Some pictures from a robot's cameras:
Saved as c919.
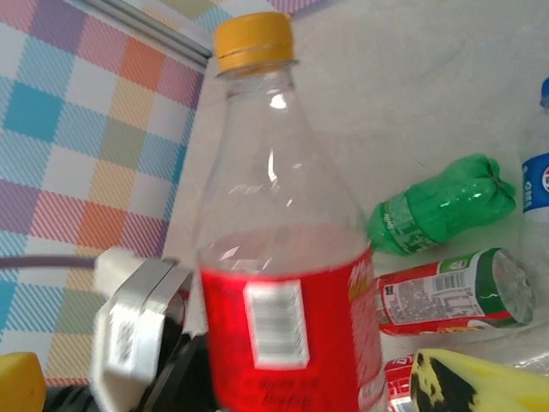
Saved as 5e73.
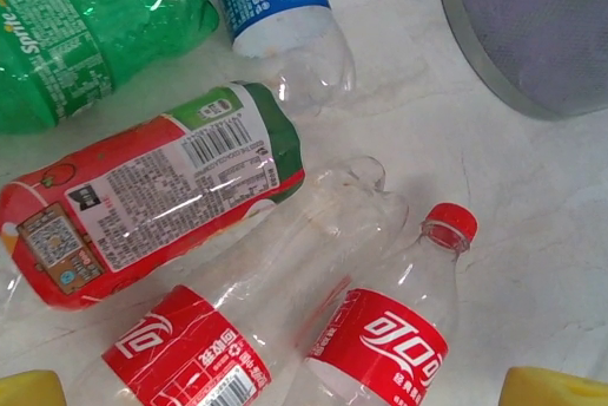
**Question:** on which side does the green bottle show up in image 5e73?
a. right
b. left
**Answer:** b

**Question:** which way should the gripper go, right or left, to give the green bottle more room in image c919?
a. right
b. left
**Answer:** b

